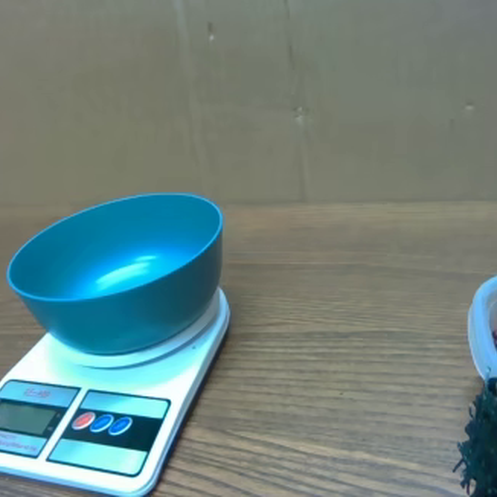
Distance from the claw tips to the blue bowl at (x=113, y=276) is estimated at fifteen inches.
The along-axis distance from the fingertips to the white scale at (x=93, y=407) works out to seven inches.
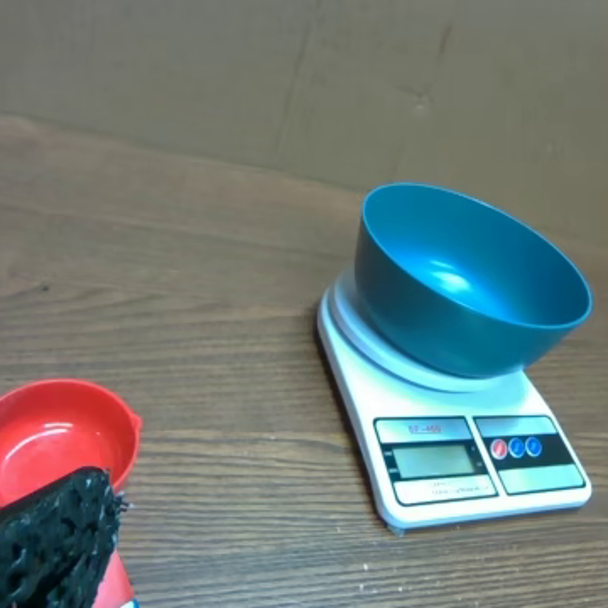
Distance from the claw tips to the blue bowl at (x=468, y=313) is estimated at nine inches.
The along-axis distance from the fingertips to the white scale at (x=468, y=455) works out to seven inches.
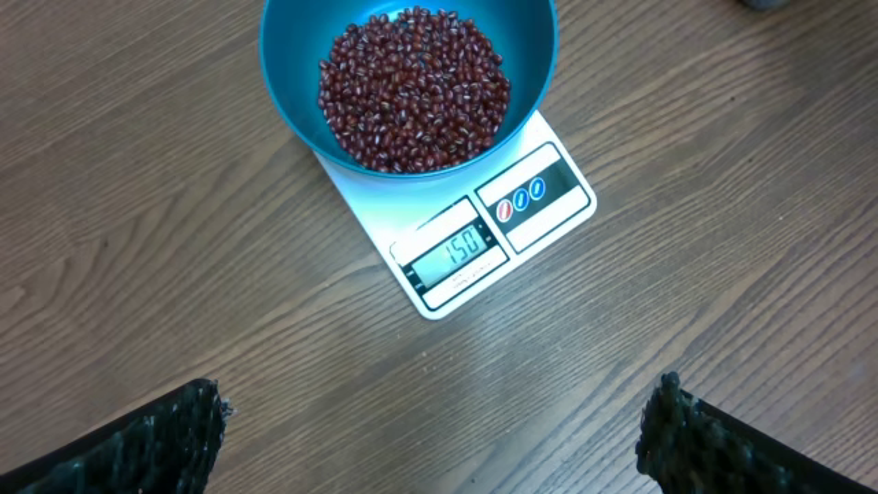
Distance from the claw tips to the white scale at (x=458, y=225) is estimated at nine inches.
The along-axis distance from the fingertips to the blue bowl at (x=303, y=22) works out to ten inches.
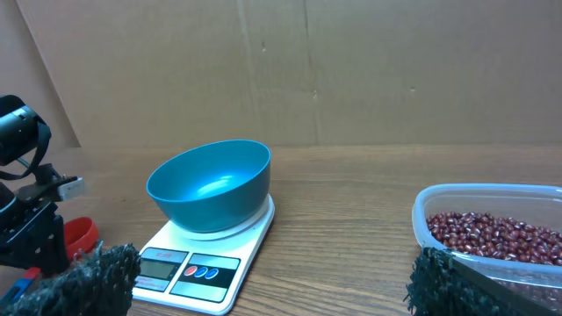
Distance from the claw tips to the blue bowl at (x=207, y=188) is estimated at fifteen inches.
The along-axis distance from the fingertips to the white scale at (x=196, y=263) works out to seven inches.
